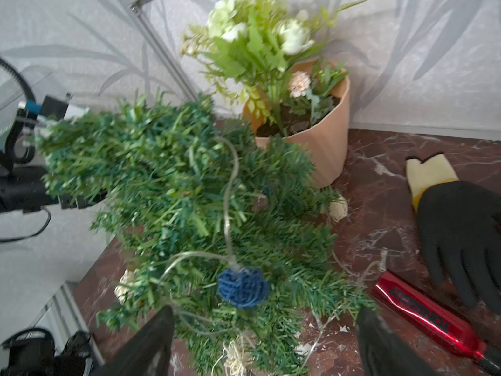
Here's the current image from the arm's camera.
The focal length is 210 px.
[request] As the camera sees it, on which side, left or right, is the black glove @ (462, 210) free to be touched without a sideways swipe also catching the blue ball?
[reply] Right
[request] If a flash went off at the camera, which object would its light reach last, the black glove or the blue ball?
[reply] The black glove
[request] If the photo were a map with north at the top, would the blue ball be south of the black glove?
[reply] Yes
[request] If a robot cleared objects in order of distance from the camera, nearest first, would the blue ball be cleared before the black glove?
[reply] Yes
[request] Someone named the side of the black glove that the blue ball is on and got it wrong. Which side did they name, right or left?
[reply] Right
